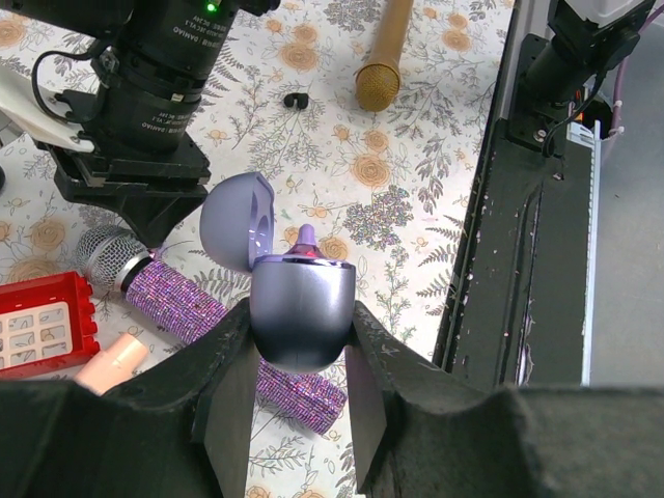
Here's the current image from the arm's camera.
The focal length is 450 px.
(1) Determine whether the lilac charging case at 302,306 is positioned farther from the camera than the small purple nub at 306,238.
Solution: No
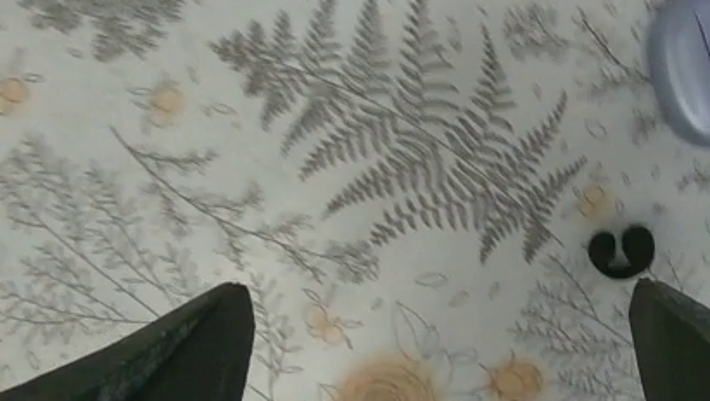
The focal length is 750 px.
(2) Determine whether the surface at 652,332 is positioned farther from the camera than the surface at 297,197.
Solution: No
